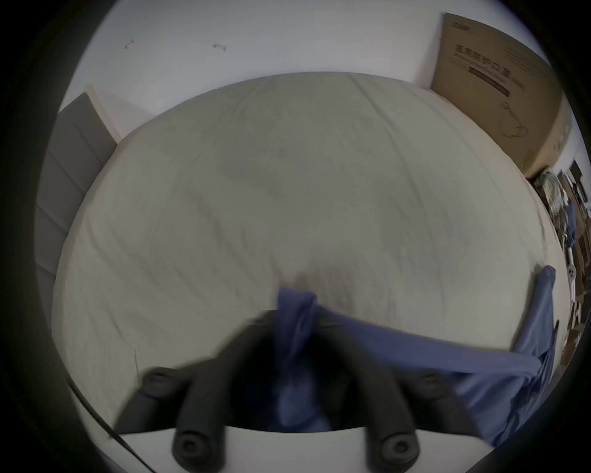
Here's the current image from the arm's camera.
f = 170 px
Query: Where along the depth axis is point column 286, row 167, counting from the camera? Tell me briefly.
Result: Around 17.2 centimeters.
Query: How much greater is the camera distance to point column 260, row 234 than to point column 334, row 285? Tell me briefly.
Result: Roughly 2.2 centimeters.
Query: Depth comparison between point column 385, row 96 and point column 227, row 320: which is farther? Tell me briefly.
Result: Point column 385, row 96, I'd say.
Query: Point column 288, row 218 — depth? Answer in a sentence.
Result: I'd say 14.3 centimeters.
